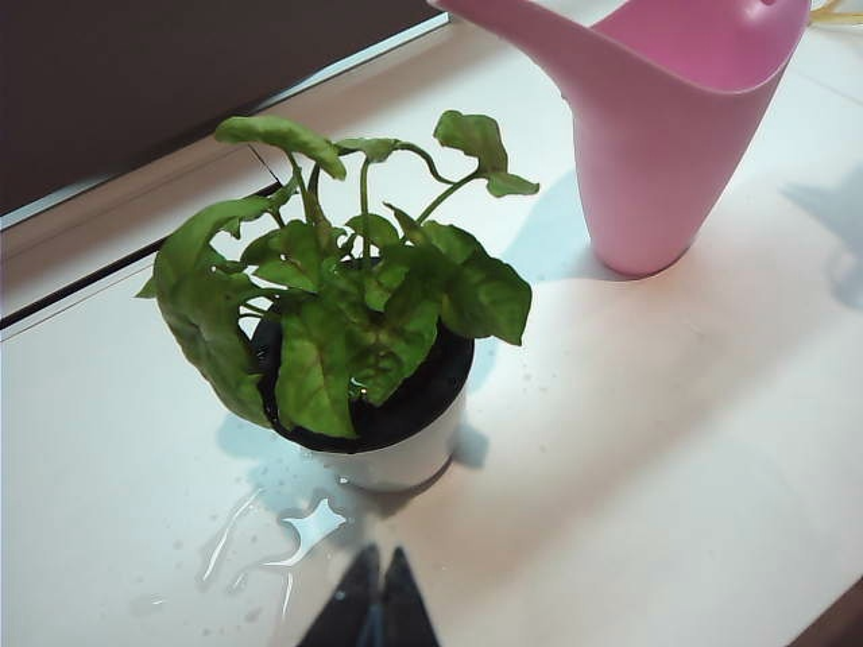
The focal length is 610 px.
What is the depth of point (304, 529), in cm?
42.6
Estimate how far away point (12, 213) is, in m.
0.65
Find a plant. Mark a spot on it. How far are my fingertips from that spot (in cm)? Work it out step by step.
Where the fingertips would meet: at (383, 570), depth ≈ 9.5 cm
Plant: at (358, 316), depth ≈ 27.1 cm
Forward = object depth − fingertip depth = 27.1 − 9.5 = 17.6 cm
Right of the fingertips ≈ -2.8 cm
Down from the fingertips ≈ -4.2 cm
Straight-line distance = √(forward² + right² + down²) = √(17.6² + (-2.8)² + (-4.2)²) = 18.3 cm
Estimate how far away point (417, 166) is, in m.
0.64
